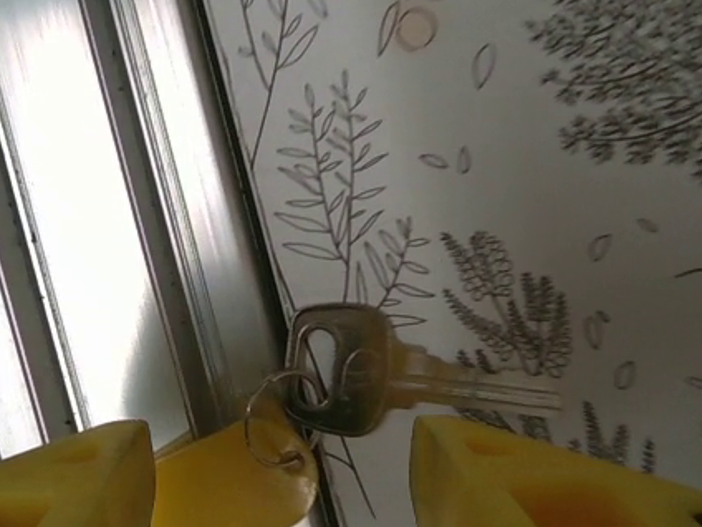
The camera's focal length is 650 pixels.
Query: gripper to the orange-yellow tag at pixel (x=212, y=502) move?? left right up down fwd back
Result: 1.3 cm to the left, 3.0 cm down, 1.6 cm forward
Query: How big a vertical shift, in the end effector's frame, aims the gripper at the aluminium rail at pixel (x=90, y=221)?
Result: 1.5 cm up
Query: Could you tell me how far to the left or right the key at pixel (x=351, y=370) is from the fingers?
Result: 1.4 cm to the right
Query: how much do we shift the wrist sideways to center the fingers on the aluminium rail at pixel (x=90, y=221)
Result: 3.7 cm to the left
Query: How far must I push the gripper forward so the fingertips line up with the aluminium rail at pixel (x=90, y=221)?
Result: 4.3 cm
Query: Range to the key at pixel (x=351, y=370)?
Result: 12.2 cm
